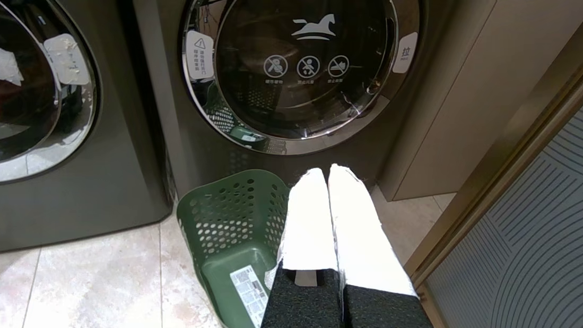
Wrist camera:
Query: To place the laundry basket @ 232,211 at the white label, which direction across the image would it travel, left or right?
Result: right
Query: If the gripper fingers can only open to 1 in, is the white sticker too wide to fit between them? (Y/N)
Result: Y
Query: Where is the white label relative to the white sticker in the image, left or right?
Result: right
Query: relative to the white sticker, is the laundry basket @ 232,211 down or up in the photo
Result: down
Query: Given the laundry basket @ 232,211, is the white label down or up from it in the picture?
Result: up
